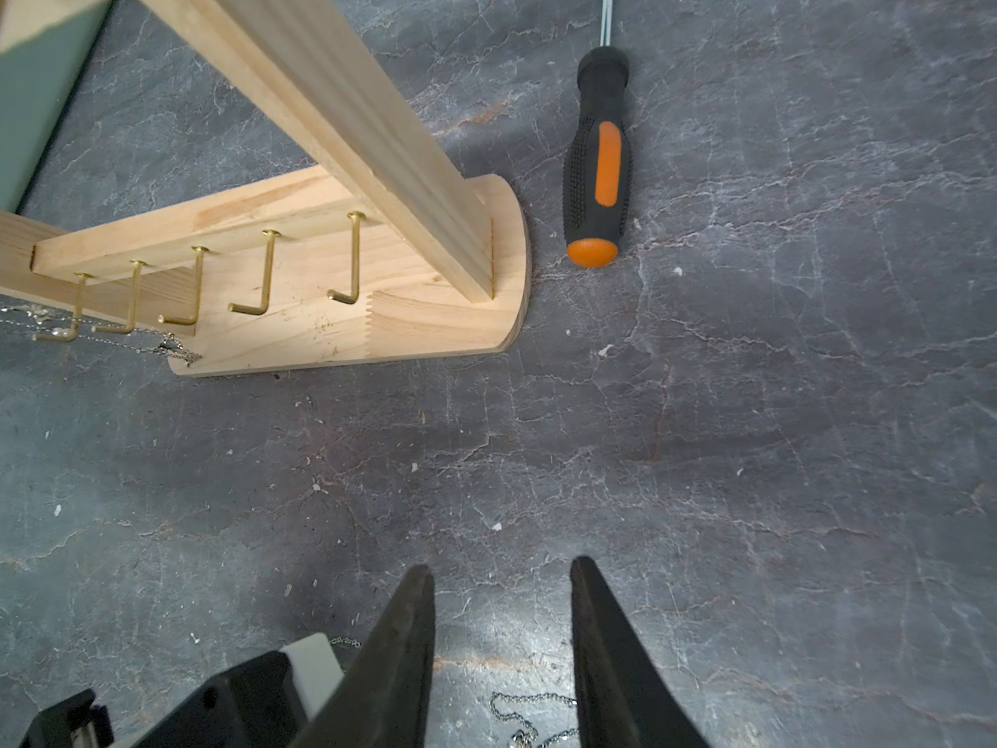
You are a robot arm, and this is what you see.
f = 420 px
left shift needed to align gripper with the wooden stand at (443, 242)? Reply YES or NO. YES
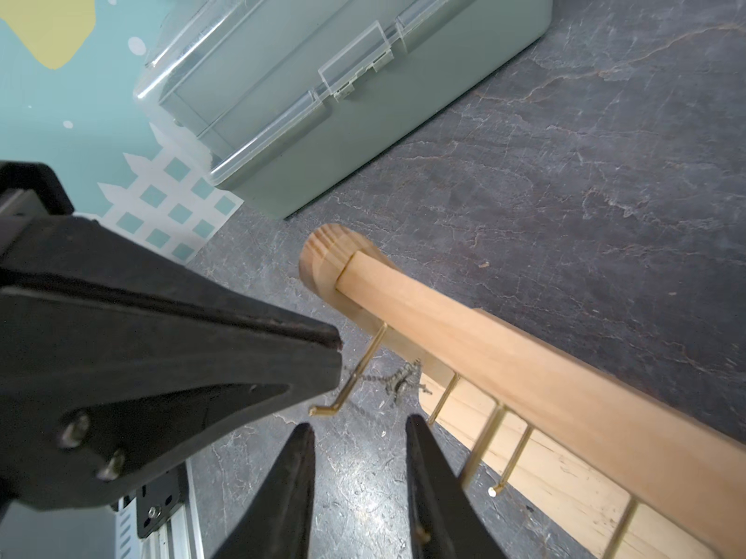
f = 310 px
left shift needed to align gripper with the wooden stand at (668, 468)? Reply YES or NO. NO
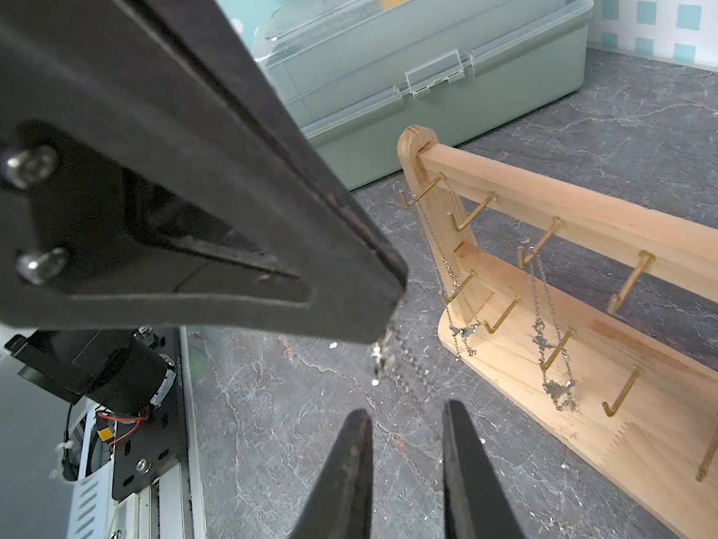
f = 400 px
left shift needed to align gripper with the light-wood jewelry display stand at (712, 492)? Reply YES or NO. NO
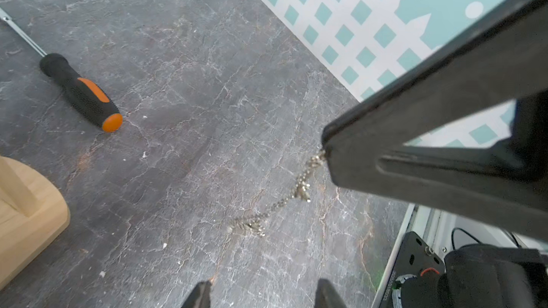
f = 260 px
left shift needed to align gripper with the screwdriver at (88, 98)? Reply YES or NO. YES
